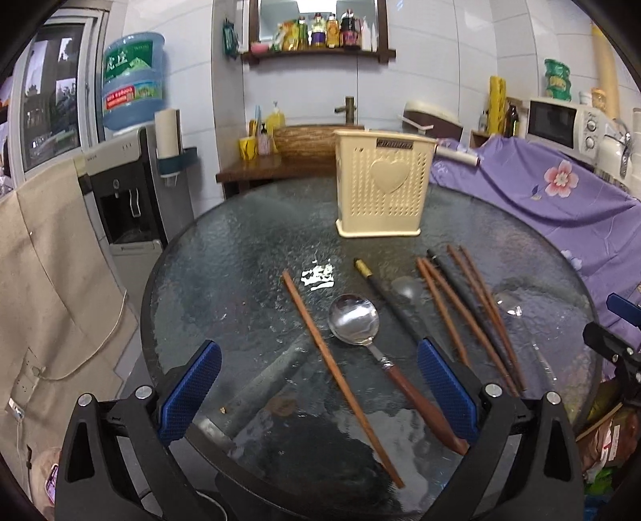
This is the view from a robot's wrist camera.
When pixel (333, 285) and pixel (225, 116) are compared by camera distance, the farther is pixel (225, 116).
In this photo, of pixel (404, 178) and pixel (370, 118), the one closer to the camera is pixel (404, 178).
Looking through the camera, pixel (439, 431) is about 13.0 centimeters away.
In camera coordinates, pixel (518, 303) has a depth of 23.6 centimeters.
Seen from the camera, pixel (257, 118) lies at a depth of 107.0 centimeters.
